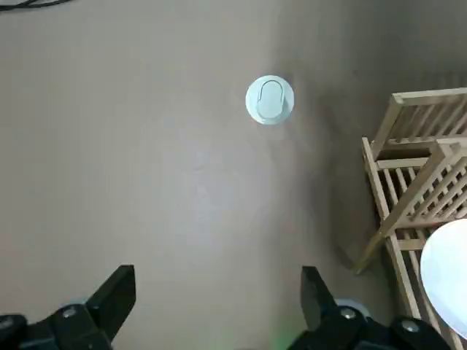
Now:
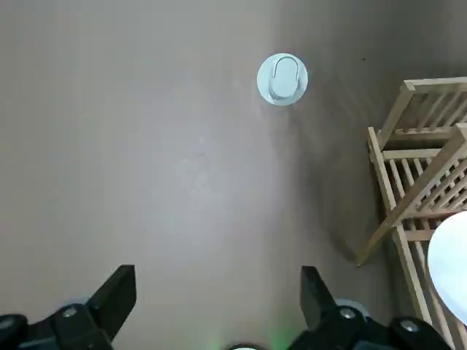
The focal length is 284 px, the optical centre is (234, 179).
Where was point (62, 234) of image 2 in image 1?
[69, 246]
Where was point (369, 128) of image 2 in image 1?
[363, 139]
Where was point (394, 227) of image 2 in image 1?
[387, 237]
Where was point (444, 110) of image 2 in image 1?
[435, 120]
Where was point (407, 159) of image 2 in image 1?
[401, 168]
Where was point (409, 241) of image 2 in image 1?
[403, 250]
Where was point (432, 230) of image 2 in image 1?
[425, 239]
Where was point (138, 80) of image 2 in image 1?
[138, 98]
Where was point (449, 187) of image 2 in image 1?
[442, 194]
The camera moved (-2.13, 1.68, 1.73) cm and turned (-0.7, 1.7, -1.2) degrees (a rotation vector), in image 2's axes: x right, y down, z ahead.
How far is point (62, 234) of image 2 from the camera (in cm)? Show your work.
Match in image 1: (69, 246)
Lens distortion: small
Without the rotation = (69, 246) rotated by (0.7, -1.7, 1.2) degrees = (57, 240)
Shift in y = 240 - 234 = 6 px, too small to triangulate
Estimated depth: about 63.8 cm
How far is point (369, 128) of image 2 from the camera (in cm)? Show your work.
Match in image 1: (363, 139)
Lens distortion: small
Without the rotation = (363, 139) rotated by (0.7, -1.7, 1.2) degrees = (354, 139)
Shift in x = 354 - 369 = -15 px
Pixels from centre = 354 - 234 = 120 px
Depth = (focal length * move right - pixels from centre * move ahead) / shift = (284 * (-2.13) - 120 * 1.73) / (-15) = (-604.92 - 207.6) / (-15) = -812.52 / (-15) = 54.2 cm
